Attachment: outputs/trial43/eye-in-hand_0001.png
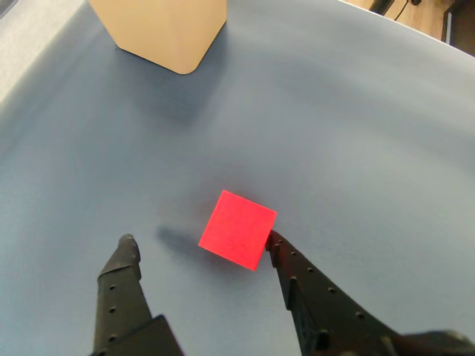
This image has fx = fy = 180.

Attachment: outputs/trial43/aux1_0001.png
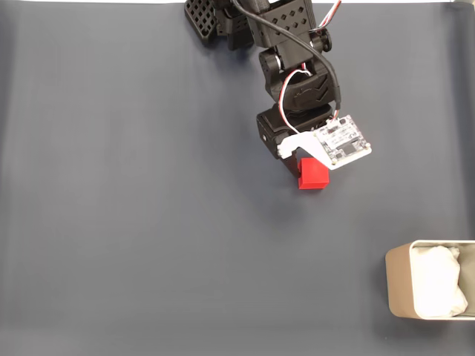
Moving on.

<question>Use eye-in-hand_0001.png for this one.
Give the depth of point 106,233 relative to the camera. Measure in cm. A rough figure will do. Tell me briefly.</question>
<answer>Looking through the camera, point 106,233 is about 15 centimeters away.</answer>
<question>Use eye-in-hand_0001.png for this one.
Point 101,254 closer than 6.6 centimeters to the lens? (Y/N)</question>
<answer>N.</answer>
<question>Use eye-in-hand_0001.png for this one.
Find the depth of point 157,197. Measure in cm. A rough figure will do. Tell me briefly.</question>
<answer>The depth of point 157,197 is 15 centimeters.</answer>
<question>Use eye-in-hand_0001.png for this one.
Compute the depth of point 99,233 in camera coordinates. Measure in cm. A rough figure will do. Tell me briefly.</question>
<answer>The range from the camera to point 99,233 is 15 centimeters.</answer>
